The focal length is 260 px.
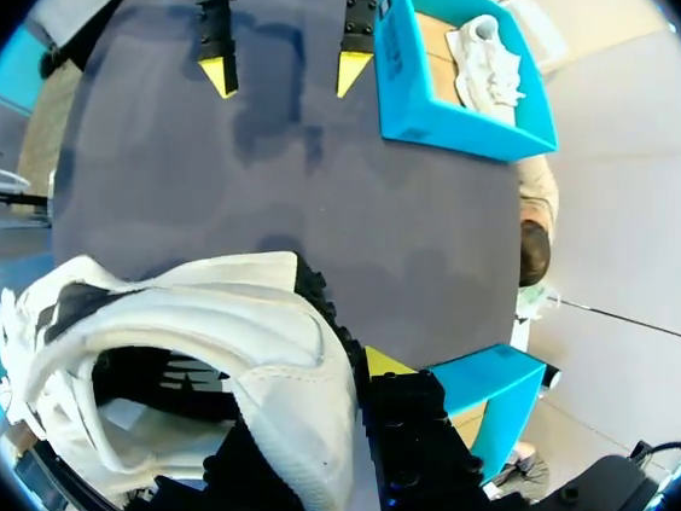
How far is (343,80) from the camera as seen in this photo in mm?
143

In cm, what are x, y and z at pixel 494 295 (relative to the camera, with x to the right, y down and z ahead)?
(31.9, 8.3, 45.4)

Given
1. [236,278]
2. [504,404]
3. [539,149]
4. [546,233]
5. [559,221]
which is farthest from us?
[559,221]

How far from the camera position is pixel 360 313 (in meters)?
0.388

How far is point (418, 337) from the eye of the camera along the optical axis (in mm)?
418

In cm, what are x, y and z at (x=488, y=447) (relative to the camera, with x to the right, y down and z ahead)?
(39.3, 51.6, 44.6)

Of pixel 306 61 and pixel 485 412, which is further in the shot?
pixel 485 412

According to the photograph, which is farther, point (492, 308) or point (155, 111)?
point (492, 308)

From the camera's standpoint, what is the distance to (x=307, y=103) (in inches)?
13.32

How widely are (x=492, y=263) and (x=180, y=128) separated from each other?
1.985 feet

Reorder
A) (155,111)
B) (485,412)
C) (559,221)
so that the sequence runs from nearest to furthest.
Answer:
(155,111) → (485,412) → (559,221)

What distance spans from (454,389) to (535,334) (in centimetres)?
157.3

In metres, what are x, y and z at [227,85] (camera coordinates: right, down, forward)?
(-0.086, -0.129, 0.147)

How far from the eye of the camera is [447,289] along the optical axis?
1.386ft

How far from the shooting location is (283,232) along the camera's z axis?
351 mm

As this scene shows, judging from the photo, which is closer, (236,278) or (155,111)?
(236,278)

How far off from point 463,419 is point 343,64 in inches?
27.39

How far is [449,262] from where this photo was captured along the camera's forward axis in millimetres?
418

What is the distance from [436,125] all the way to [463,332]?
14.85 inches

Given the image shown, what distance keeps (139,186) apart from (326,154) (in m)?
0.300

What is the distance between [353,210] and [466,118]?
210mm

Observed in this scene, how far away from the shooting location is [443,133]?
0.326 meters

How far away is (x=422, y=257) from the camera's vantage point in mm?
404
